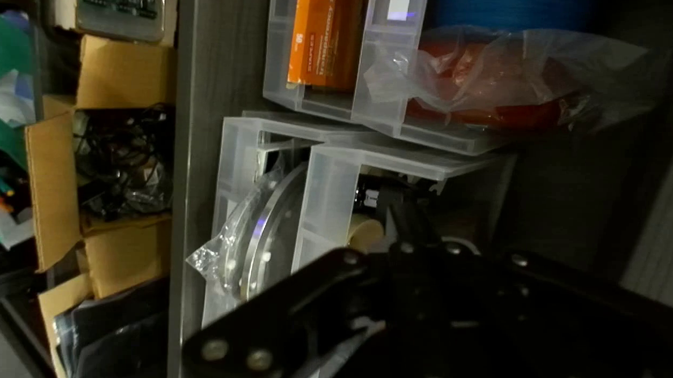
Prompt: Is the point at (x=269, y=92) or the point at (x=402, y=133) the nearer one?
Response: The closer one is the point at (x=402, y=133).

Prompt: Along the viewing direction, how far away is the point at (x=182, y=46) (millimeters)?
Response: Its depth is about 376 millimeters.

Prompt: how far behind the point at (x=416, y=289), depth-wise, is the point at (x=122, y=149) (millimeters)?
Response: 523 millimeters, approximately.

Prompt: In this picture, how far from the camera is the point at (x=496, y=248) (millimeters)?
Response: Roughly 520 millimeters from the viewpoint.

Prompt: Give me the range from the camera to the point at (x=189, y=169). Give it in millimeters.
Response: Maybe 399 millimeters.

